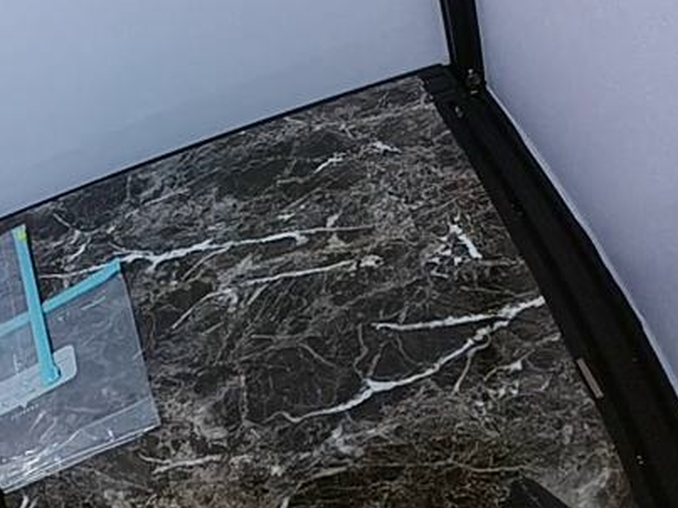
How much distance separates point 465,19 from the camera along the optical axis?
1.789 ft

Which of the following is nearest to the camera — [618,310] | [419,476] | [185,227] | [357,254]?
[419,476]

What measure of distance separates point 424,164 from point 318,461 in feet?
0.859

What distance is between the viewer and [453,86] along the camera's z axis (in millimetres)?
562

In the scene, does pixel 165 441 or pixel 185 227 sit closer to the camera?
pixel 165 441

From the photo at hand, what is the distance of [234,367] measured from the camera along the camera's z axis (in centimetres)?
39.3

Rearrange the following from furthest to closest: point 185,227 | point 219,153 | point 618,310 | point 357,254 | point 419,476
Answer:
point 219,153 > point 185,227 > point 357,254 > point 618,310 > point 419,476

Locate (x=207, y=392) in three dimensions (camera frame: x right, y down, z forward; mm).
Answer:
(-89, 97, 384)

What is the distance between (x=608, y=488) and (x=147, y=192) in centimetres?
47.3

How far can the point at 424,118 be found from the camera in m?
0.520

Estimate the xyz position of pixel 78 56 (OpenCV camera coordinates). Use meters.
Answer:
(-0.256, -0.198, 0.509)

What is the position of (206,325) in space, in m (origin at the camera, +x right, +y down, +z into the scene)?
(-0.099, 0.054, 0.423)

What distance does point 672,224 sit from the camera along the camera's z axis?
0.984 feet

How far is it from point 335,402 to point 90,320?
23.0 cm

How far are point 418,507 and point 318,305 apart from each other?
0.537 feet

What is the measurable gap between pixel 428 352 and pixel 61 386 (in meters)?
0.282

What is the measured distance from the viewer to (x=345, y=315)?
401 mm

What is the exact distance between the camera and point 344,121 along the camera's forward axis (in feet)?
1.790

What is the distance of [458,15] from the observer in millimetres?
543

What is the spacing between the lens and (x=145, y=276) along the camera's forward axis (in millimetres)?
472

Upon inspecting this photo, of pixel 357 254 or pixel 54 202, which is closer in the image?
pixel 357 254

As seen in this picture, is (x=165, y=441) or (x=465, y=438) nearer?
(x=465, y=438)

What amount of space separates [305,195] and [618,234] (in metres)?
0.256
